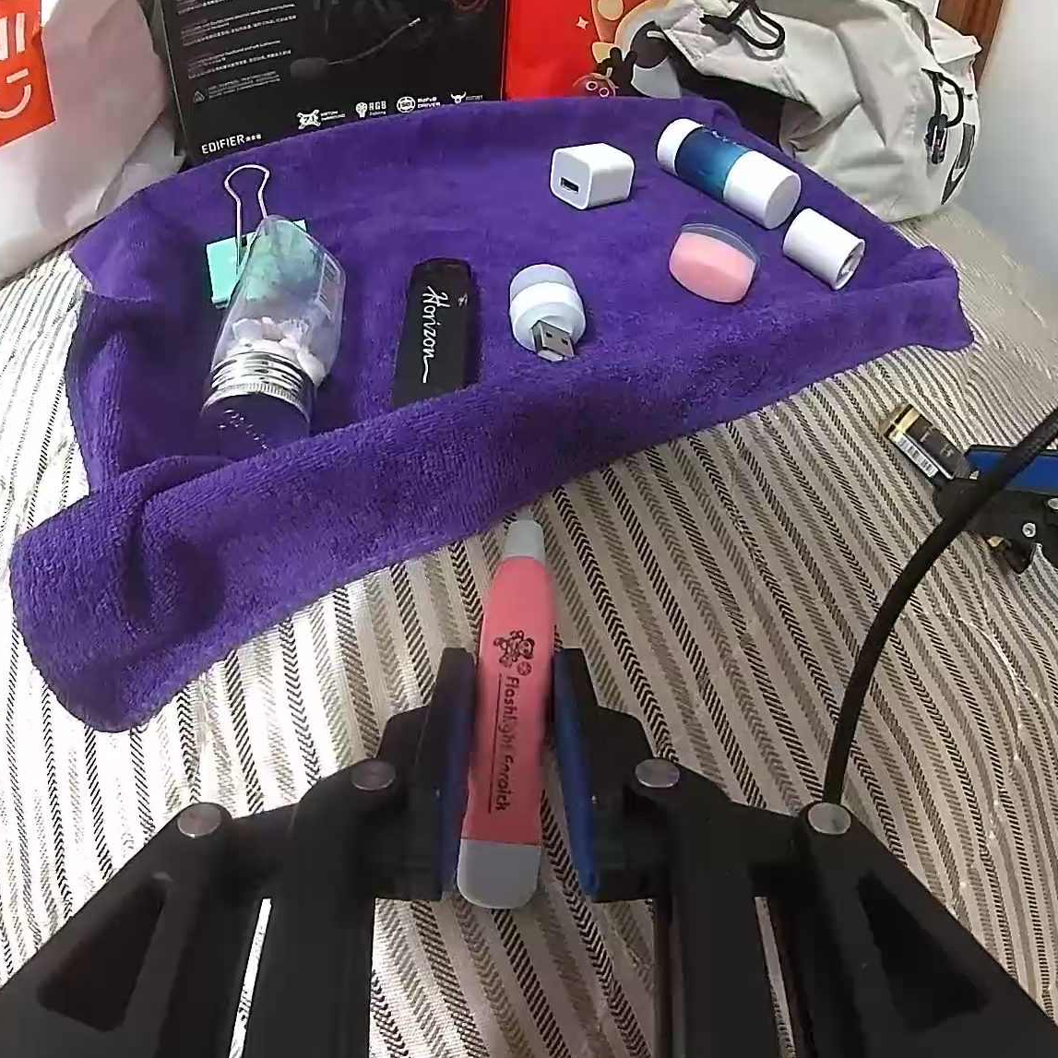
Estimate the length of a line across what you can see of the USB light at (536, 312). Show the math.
Physical size ≈ 2.4 cm
Edges: (507, 312), (584, 312)
Size in the image = 584 - 507 = 77 px
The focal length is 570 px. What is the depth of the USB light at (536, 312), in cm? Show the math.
Distance = focal length × physical size / size in the image = 570 × 2.4 / 77 = 17.8 cm
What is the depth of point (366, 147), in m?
0.228
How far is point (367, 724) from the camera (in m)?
0.121
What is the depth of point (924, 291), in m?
0.176
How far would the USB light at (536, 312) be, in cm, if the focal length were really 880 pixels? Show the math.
Distance = focal length × physical size / size in the image = 880 × 2.4 / 77 = 27.4 cm
